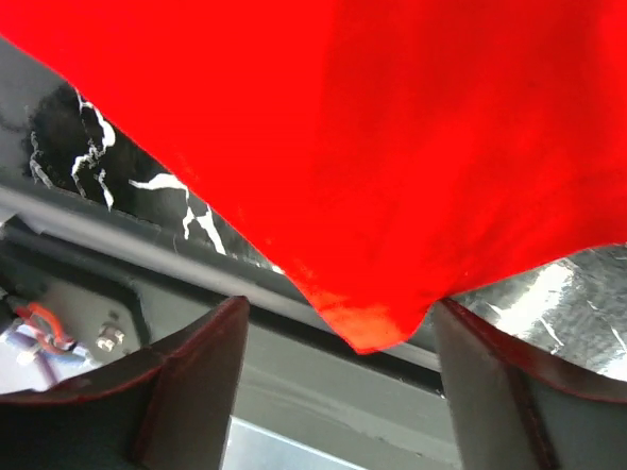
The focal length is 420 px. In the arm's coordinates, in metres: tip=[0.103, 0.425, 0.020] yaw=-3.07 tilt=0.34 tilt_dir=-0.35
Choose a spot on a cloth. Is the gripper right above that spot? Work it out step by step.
Cloth: pixel (438, 145)
Spot straight below the gripper: (340, 305)
Error right in the image ≈ 0.026 m
Error up in the image ≈ 0.064 m
Image right, in the arm's axes = (cos(yaw), sin(yaw)) = (cos(-3.07), sin(-3.07)) = (-0.997, -0.072)
Image up, in the arm's axes = (-sin(yaw), cos(yaw)) = (0.072, -0.997)
Move = error right × image right + error up × image up = 0.026 × (-0.997, -0.072) + 0.064 × (0.072, -0.997) = (-0.021, -0.066) m
New position = tip + move = (0.103, 0.425) + (-0.021, -0.066) = (0.082, 0.359) m
Length of the move = √((-0.021)² + (-0.066)²) = 0.069 m
Lined up (within 0.02 m)? 0.069 ≥ 0.02, so no
